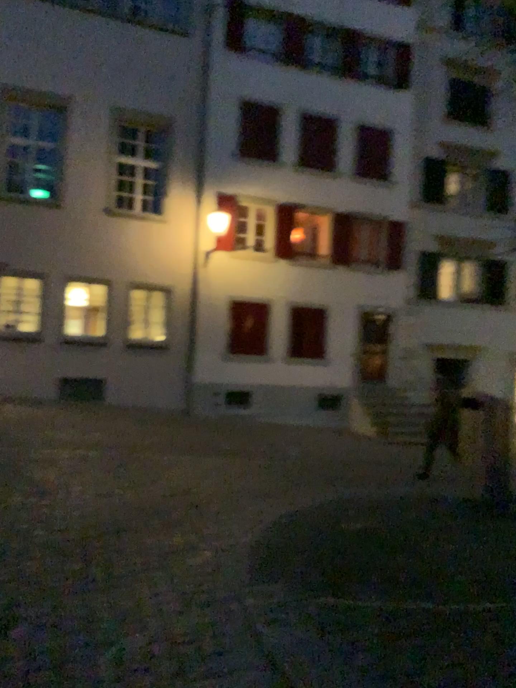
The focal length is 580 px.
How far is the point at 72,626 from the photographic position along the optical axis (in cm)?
273

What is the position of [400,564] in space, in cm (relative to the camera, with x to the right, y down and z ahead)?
(94, 149, 377)

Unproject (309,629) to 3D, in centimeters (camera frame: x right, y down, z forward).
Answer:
(24, 135, 267)

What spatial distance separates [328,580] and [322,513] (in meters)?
1.41

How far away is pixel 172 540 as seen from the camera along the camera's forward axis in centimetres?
414

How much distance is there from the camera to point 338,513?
4840mm

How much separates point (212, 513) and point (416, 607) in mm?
2186

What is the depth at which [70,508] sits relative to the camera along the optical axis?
4.59m

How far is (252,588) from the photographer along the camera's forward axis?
10.6 feet

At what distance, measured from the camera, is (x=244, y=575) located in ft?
11.4

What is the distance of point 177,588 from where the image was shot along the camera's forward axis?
3.28m

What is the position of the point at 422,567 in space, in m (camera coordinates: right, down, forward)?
(1.07, 1.49, 3.74)

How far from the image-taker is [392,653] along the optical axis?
2.48 metres

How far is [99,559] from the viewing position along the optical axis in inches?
144
